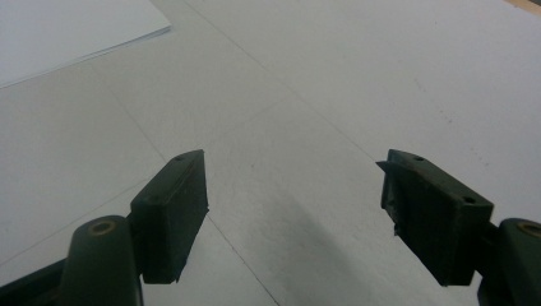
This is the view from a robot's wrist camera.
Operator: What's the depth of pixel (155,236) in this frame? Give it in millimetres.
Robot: 67 millimetres
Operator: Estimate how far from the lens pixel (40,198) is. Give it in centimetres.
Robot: 12.8 centimetres
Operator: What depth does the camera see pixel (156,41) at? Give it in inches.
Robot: 7.8 inches
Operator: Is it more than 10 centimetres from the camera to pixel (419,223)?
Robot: no
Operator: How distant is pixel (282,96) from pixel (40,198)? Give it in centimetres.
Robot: 14.0 centimetres
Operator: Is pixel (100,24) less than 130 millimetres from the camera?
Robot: no
